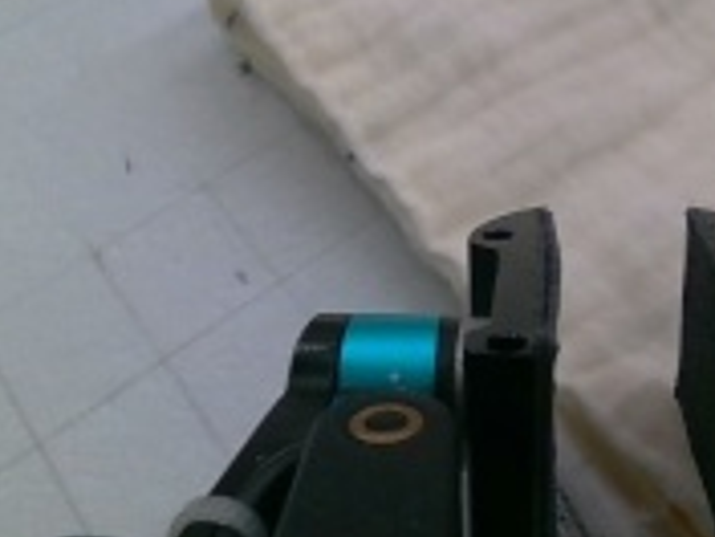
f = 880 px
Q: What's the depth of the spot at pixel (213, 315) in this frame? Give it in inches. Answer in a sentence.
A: From where the picture was taken, the spot at pixel (213, 315) is about 5.5 in away.
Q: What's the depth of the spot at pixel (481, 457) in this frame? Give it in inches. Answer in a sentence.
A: From where the picture was taken, the spot at pixel (481, 457) is about 2.8 in away.
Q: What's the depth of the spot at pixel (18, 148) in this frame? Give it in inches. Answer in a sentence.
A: From where the picture was taken, the spot at pixel (18, 148) is about 6.5 in away.
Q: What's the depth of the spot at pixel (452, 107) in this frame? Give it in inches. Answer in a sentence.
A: From where the picture was taken, the spot at pixel (452, 107) is about 5.8 in away.
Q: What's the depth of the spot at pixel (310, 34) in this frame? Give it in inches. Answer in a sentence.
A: From where the picture was taken, the spot at pixel (310, 34) is about 6.0 in away.
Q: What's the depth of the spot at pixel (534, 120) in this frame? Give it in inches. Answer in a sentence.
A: From where the picture was taken, the spot at pixel (534, 120) is about 5.7 in away.
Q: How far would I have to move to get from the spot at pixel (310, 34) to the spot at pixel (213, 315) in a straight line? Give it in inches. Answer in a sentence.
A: Between the spot at pixel (310, 34) and the spot at pixel (213, 315), the distance is 1.9 in.
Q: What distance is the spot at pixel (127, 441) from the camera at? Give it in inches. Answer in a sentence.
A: From the viewpoint of this photo, the spot at pixel (127, 441) is 5.2 in away.
